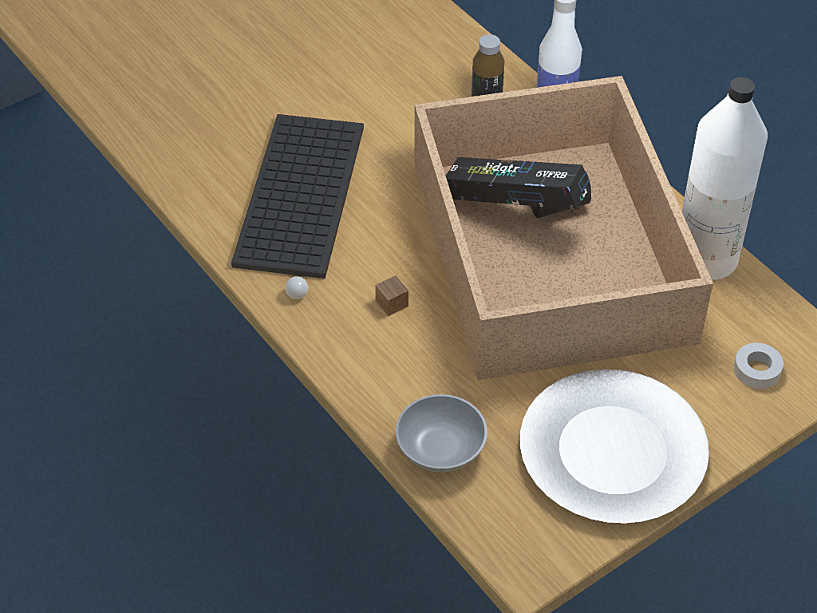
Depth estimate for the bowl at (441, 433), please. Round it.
Its depth is about 2.0 m.
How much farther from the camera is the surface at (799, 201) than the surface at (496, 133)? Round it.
Just about 0.9 m.
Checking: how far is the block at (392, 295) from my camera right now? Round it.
2.1 m.
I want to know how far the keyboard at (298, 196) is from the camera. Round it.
2.2 m or so.
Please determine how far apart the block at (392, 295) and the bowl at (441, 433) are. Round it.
They're about 0.2 m apart.
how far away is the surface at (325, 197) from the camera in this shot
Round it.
Close to 2.2 m.
